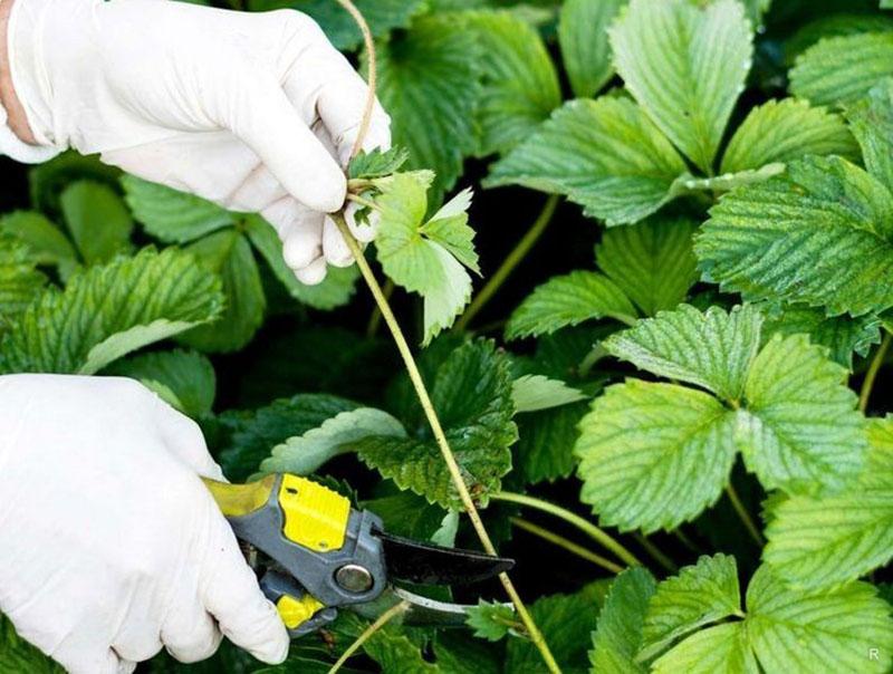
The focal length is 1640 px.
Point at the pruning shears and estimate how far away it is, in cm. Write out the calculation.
Pixel: (338, 556)
Edge pixels: (209, 489), (466, 607)
Span in the image = sqrt((466 - 209)**2 + (607 - 489)**2) = 283 px
True span ~ 11.3 cm
Depth = focal length * true span / span in the image = 1640 * 11.3 / 283 = 65.5 cm
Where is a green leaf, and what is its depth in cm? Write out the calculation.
Pixel: (597, 160)
Edge pixels: (501, 160), (684, 166)
Span in the image = sqrt((684 - 501)**2 + (166 - 160)**2) = 183 px
True span ~ 8.6 cm
Depth = focal length * true span / span in the image = 1640 * 8.6 / 183 = 77.1 cm
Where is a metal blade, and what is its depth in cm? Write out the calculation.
Pixel: (415, 609)
Edge pixels: (351, 606), (467, 616)
Span in the image = sqrt((467 - 351)**2 + (616 - 606)**2) = 116 px
True span ~ 4.8 cm
Depth = focal length * true span / span in the image = 1640 * 4.8 / 116 = 67.9 cm
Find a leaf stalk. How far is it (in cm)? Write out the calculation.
Pixel: (572, 521)
Edge pixels: (500, 491), (644, 565)
Span in the image = sqrt((644 - 500)**2 + (565 - 491)**2) = 162 px
True span ~ 7.1 cm
Depth = focal length * true span / span in the image = 1640 * 7.1 / 162 = 71.9 cm
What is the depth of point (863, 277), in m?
0.67
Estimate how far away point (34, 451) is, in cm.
67.1
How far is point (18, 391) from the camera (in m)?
0.69
